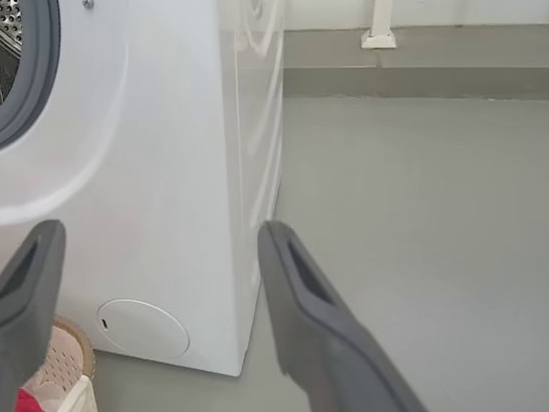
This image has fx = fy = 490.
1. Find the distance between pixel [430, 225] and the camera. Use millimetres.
That's 858 mm.
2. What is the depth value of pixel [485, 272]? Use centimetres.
78 cm or so.
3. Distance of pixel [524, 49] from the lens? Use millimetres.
1236 mm from the camera.
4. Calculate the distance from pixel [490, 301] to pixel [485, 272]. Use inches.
Estimated: 2 in.
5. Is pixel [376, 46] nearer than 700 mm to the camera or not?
no
